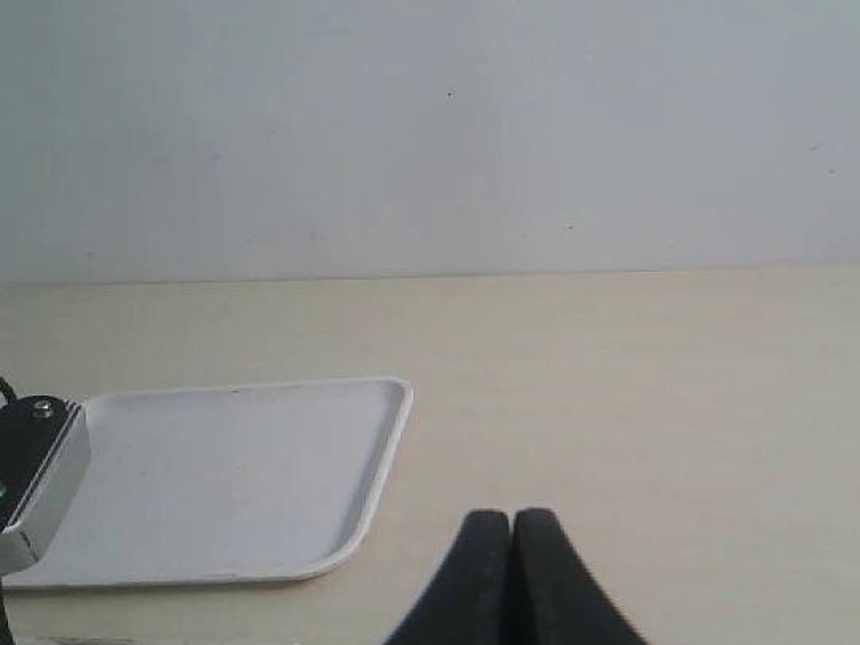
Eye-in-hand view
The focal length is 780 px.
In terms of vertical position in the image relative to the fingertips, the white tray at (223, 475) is further up.
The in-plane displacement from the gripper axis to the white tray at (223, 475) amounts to 172 millimetres to the left and 168 millimetres down.
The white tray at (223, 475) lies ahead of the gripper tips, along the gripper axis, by 329 millimetres.
